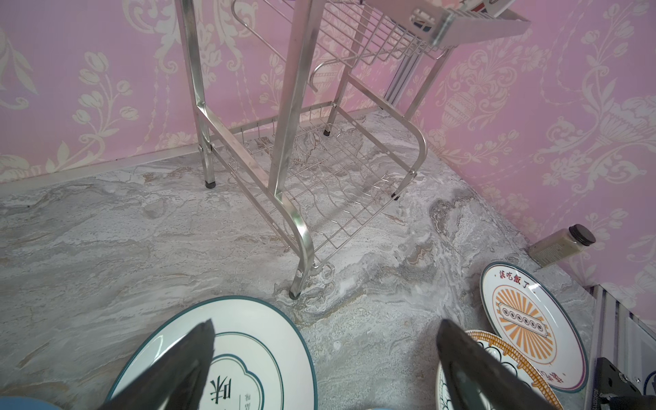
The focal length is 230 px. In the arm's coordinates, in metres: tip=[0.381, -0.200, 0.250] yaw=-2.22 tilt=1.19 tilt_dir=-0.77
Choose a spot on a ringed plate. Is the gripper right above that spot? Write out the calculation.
Ringed plate: at (248, 347)
Where the gripper would land: (263, 386)
Error right in the picture ≈ -0.026 m
Error up in the picture ≈ 0.036 m
Picture right, in the arm's axes = (cos(yaw), sin(yaw)) = (cos(-2.22), sin(-2.22)) = (-0.605, -0.797)
Picture up, in the arm's axes = (-sin(yaw), cos(yaw)) = (0.797, -0.605)
Move = error right * picture right + error up * picture up = -0.026 * (-0.605, -0.797) + 0.036 * (0.797, -0.605) = (0.044, -0.001) m
Target = tip + move = (0.381, -0.200) + (0.044, -0.001) = (0.425, -0.201) m
Length of the move = sqrt(0.044^2 + (-0.001)^2) = 0.044 m
Lined up (within 0.02 m)? 0.044 >= 0.02, so no
